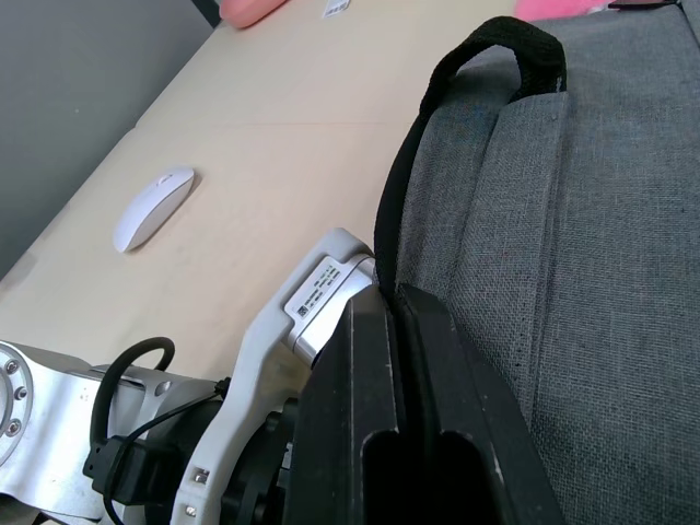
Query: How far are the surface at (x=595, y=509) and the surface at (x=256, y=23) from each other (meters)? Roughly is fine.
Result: Estimated: 0.73 meters.
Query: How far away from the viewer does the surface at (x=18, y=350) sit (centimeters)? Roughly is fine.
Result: Its depth is about 18 centimeters.
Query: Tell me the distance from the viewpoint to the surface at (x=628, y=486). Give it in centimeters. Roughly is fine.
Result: Estimated at 8 centimeters.
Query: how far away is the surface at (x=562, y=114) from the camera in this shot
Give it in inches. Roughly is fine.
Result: The depth is 5 inches.
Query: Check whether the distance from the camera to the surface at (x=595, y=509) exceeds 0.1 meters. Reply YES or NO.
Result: NO
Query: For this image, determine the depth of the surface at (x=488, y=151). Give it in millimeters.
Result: Close to 123 millimeters.
